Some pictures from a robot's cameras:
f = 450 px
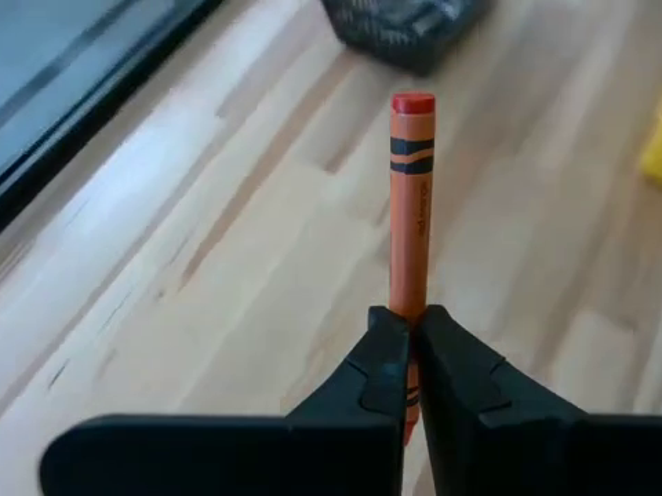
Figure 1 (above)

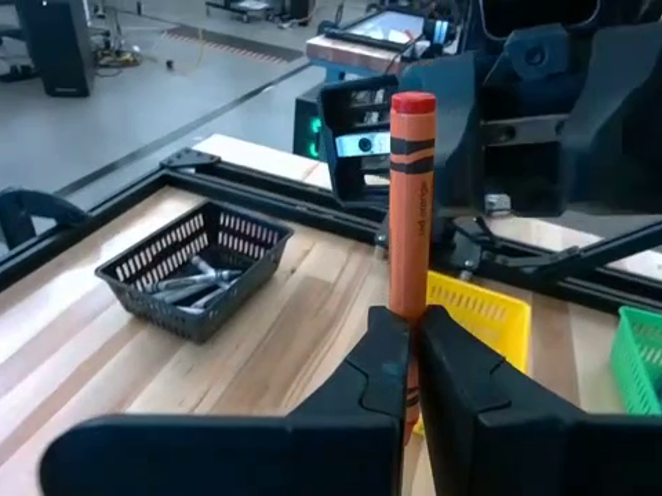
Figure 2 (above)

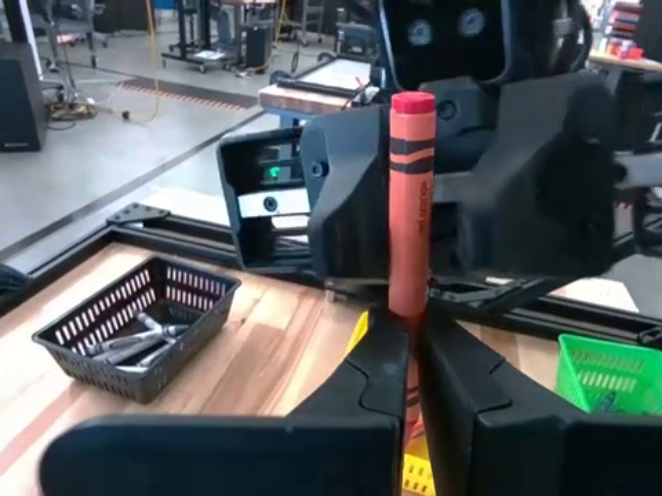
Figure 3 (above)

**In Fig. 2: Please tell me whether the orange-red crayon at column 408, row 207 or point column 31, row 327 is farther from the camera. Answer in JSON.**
{"estimate": "point column 31, row 327"}

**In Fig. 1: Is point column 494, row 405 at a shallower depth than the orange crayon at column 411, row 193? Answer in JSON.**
{"estimate": true}

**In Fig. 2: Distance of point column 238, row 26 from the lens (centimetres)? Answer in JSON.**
{"estimate_cm": 536.8}

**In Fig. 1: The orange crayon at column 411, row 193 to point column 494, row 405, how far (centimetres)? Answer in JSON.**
{"estimate_cm": 4.4}

